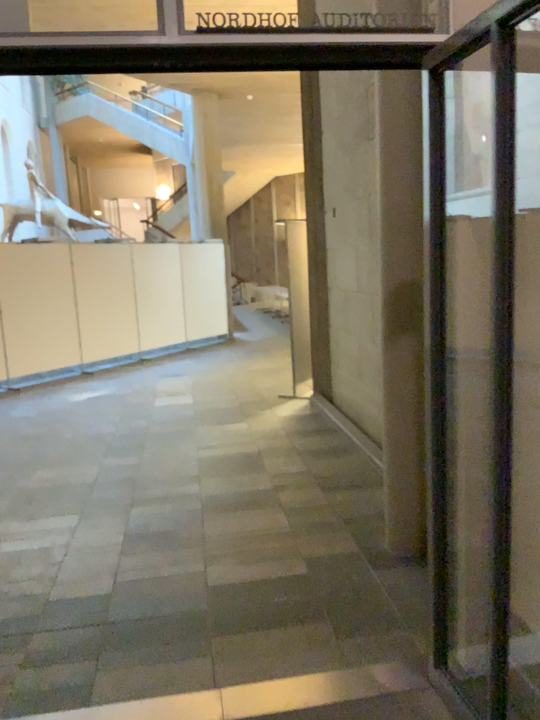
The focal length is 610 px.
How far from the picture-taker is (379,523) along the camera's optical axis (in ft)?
11.5

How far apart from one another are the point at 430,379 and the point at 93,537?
227 cm

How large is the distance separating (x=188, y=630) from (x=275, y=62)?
2.21 meters

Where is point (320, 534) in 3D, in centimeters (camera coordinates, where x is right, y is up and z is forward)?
(29, -102, 339)

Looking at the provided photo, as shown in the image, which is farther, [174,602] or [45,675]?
[174,602]

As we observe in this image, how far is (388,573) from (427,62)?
2231mm

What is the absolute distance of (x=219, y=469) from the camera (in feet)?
14.8

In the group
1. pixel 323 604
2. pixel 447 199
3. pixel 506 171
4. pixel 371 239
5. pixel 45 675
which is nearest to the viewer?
pixel 506 171

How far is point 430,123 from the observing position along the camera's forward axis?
1935 mm

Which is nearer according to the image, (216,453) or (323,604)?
(323,604)

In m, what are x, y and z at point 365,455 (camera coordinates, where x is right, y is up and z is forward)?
(0.75, -0.80, 4.68)

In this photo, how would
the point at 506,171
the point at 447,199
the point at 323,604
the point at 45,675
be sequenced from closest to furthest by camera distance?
1. the point at 506,171
2. the point at 447,199
3. the point at 45,675
4. the point at 323,604

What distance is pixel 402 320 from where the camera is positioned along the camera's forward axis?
2.95 meters

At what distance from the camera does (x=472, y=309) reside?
1.97 meters

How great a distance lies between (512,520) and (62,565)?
243 cm

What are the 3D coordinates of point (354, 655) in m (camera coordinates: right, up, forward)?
(0.33, -1.18, 2.35)

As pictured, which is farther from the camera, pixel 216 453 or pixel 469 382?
pixel 216 453

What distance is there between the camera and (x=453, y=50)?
5.75 ft

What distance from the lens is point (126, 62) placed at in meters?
1.80

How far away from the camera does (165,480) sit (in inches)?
171

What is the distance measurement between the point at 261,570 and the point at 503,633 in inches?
57.8

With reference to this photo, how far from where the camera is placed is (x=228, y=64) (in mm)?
1820

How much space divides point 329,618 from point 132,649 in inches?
32.5
